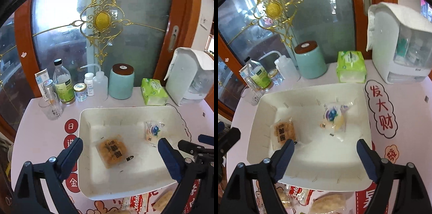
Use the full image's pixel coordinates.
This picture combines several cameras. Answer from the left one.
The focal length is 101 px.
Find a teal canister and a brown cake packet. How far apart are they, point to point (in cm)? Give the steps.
Teal canister: at (121, 82), depth ≈ 38.7 cm
Brown cake packet: at (114, 151), depth ≈ 25.9 cm
Difference across the image ≈ 22.4 cm
Depth difference = 38.7 − 25.9 = 12.8 cm
Distance = √(difference across the image² + depth difference²) = √(22.4² + 12.8²) = 25.8 cm
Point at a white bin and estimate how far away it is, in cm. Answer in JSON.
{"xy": [87, 118], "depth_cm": 31.4}
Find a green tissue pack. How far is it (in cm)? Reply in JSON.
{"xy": [154, 92], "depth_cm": 40.9}
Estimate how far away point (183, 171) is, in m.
0.057
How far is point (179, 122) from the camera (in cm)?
29.8
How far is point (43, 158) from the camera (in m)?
0.246
